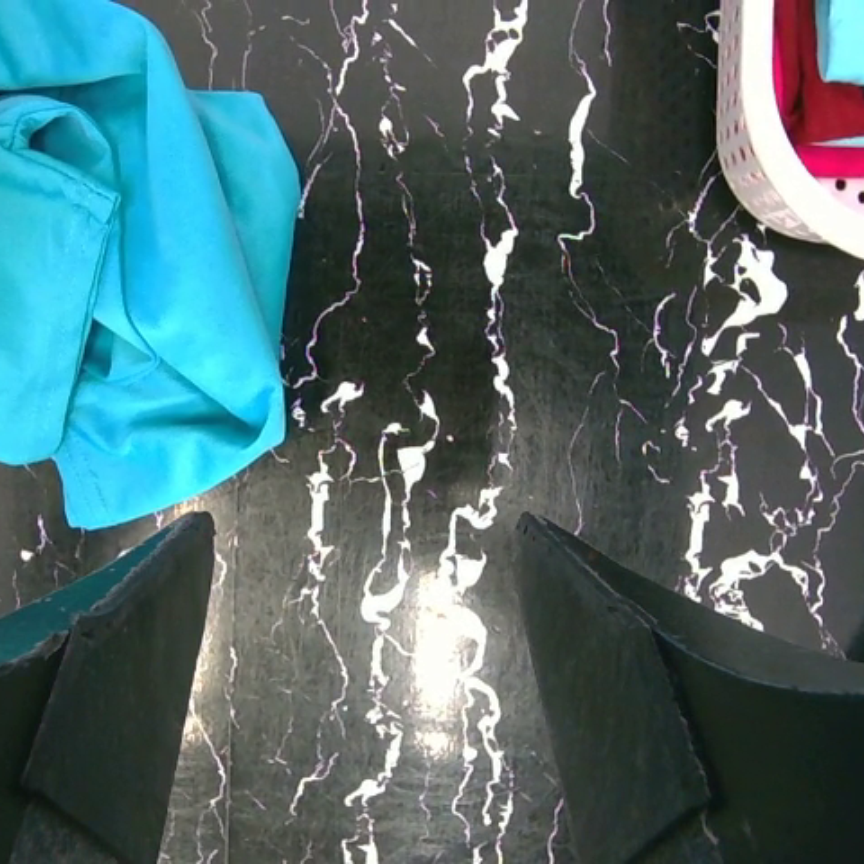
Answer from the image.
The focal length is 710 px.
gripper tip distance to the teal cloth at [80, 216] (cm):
21.3
